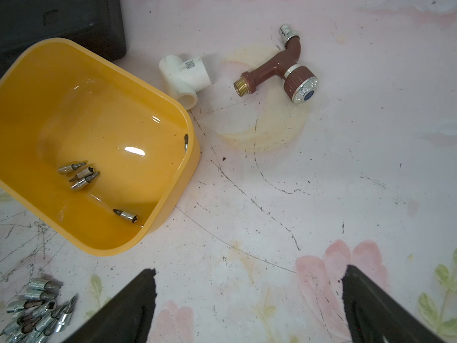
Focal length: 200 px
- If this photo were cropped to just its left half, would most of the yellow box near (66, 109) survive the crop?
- Yes.
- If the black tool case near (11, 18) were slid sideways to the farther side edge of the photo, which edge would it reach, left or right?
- Right.
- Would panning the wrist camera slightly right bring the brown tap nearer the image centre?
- Yes.
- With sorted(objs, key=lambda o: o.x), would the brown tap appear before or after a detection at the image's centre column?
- After.
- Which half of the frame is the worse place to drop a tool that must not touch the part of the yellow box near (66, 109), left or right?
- Left.
